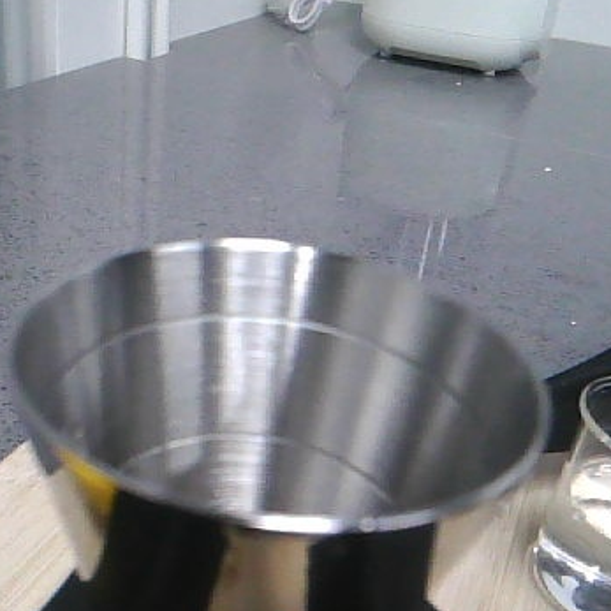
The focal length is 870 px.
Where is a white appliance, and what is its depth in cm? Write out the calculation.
Location: (478, 13)
Edges: (363, 14), (553, 14)
Span in the image = 553 - 363 = 190 px
True span ≈ 20.2 cm
Distance from the camera = focal length × true span / span in the image = 870 × 20.2 / 190 = 92.5 cm
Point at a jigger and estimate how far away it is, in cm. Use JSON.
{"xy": [266, 412], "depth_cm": 10.1}
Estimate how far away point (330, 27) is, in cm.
112.2
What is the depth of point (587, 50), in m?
1.163
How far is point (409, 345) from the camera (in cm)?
9.0
